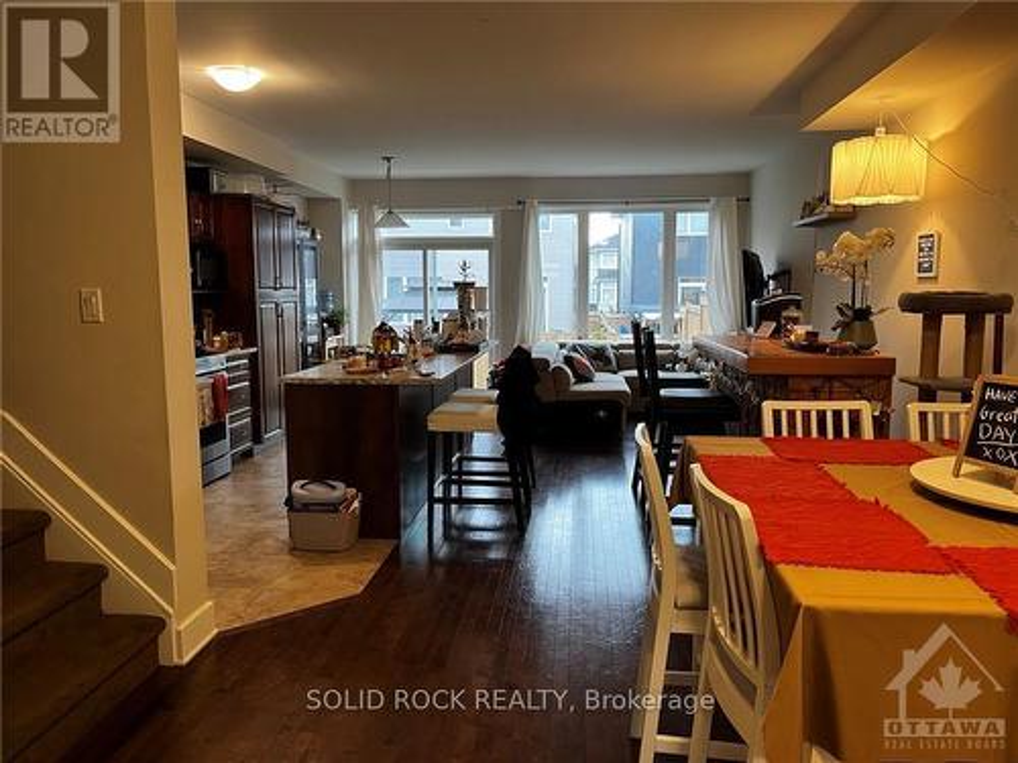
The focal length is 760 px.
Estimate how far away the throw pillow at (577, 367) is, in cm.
685.2
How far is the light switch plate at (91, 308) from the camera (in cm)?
253.7
